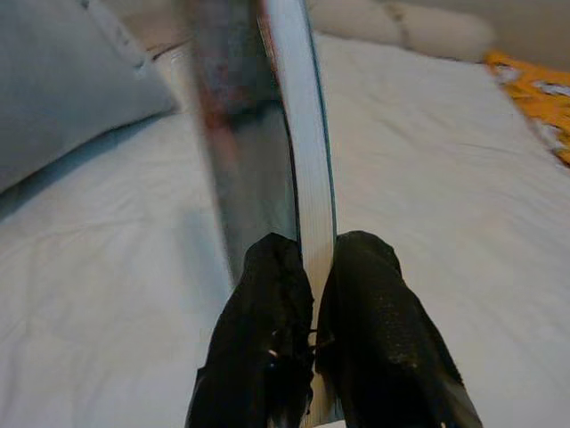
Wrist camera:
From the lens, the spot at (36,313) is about 27 centimetres away.
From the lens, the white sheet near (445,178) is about 52 centimetres away.
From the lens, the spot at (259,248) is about 8 centimetres away.
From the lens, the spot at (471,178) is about 53 centimetres away.
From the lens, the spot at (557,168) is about 60 centimetres away.
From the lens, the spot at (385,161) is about 53 centimetres away.
